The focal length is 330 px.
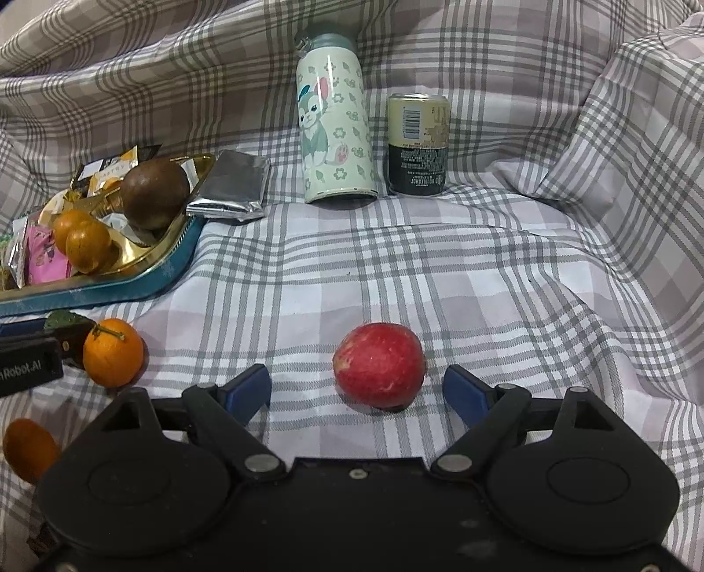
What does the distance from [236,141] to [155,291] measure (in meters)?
0.22

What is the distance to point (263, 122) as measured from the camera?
0.33 meters

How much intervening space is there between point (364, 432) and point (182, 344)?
121 millimetres

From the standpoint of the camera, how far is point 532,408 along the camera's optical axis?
0.264 feet

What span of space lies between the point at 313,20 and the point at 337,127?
132 millimetres

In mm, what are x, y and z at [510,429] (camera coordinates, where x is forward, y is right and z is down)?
(68, 36, 33)

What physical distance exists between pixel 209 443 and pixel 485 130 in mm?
332

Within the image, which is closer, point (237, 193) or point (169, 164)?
point (169, 164)

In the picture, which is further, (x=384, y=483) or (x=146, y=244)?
(x=146, y=244)

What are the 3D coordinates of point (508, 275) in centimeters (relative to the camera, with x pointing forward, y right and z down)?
(21.7, 10.4, -1.1)

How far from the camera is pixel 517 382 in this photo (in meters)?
0.16

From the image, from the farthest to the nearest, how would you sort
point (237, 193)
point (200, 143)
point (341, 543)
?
point (200, 143)
point (237, 193)
point (341, 543)

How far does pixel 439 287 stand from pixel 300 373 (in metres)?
0.10

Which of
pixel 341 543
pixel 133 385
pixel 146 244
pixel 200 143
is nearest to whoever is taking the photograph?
pixel 341 543

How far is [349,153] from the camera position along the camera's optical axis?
0.26 meters

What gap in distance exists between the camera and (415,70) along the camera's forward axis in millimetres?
276

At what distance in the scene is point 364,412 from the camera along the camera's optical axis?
15.3cm

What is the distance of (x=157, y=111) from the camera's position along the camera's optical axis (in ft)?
0.99

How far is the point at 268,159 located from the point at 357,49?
15.3cm

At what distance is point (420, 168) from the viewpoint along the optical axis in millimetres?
282

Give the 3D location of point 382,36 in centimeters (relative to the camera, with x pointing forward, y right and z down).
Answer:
(26.4, 2.2, -26.1)

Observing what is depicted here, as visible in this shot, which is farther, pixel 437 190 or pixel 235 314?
pixel 437 190

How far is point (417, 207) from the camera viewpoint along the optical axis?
0.889 ft
